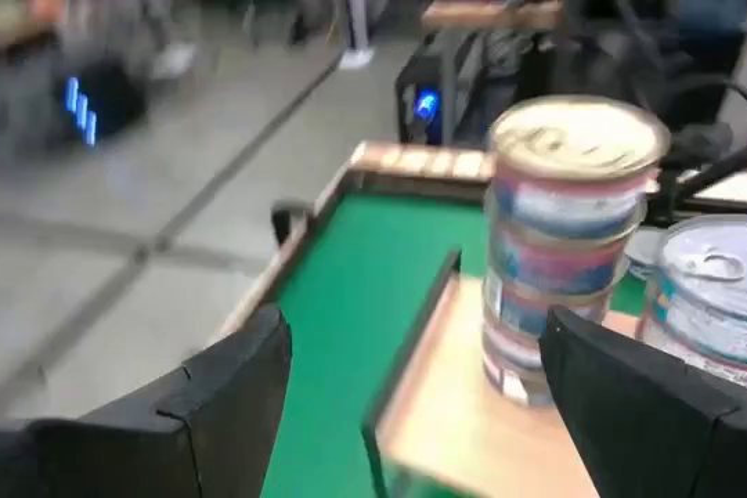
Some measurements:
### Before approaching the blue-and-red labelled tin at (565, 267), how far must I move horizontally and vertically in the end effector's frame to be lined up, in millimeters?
93 mm to the right, 34 mm down.

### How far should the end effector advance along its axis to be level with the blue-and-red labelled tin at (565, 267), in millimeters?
128 mm.

